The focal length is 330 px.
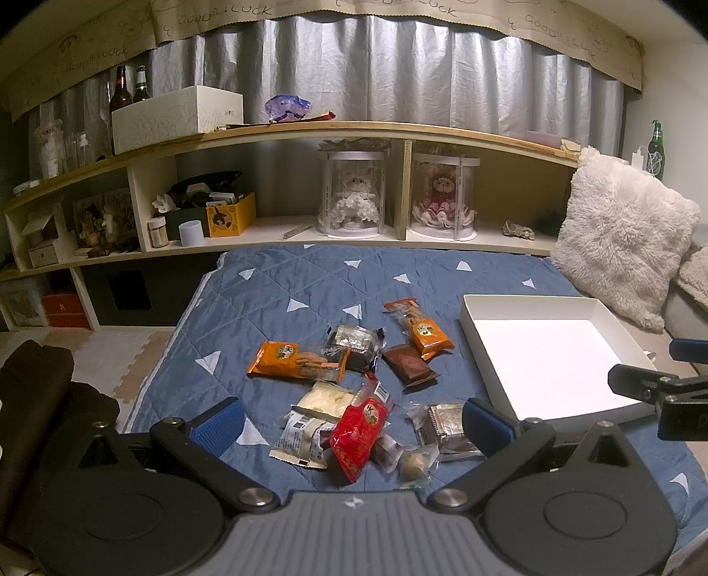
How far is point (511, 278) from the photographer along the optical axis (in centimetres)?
68.1

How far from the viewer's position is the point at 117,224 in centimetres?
78.9

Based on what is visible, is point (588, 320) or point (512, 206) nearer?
point (588, 320)

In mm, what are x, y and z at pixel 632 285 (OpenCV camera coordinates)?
(654, -88, 561)

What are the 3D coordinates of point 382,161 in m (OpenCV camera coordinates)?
(0.073, -0.393, 0.734)

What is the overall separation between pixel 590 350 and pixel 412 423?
0.388 metres

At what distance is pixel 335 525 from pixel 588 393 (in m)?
0.522

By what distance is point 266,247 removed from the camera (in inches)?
29.78

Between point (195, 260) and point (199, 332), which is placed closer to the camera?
point (199, 332)

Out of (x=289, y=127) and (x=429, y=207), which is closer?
(x=289, y=127)

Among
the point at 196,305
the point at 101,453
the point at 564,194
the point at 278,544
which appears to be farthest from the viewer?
the point at 564,194

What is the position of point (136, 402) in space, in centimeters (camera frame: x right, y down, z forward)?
(-29.6, 10.8, 37.4)

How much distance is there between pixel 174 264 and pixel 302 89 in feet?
2.129

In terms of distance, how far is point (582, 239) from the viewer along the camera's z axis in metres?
0.638

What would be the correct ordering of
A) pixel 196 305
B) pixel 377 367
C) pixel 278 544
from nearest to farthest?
pixel 278 544 < pixel 377 367 < pixel 196 305

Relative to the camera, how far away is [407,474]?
12.58 inches

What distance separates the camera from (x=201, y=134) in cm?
60.4

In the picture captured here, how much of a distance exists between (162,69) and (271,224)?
70.9 cm

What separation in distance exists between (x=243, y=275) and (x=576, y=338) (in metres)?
0.668

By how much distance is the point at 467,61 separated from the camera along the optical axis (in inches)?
30.04

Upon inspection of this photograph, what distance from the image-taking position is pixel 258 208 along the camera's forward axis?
997 millimetres

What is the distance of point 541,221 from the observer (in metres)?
0.981

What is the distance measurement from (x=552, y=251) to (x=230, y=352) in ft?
2.610
